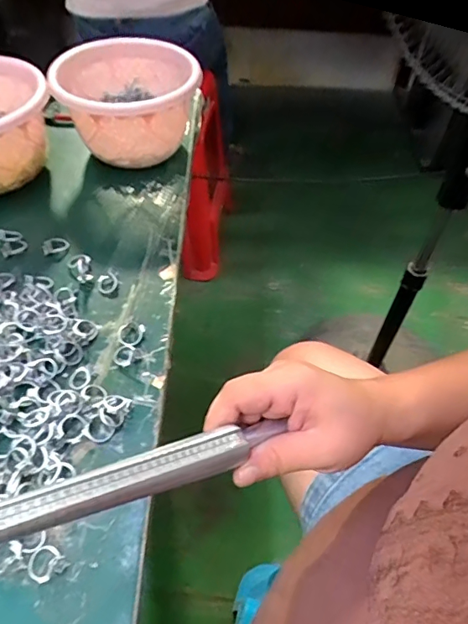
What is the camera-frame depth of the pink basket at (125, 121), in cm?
50.1
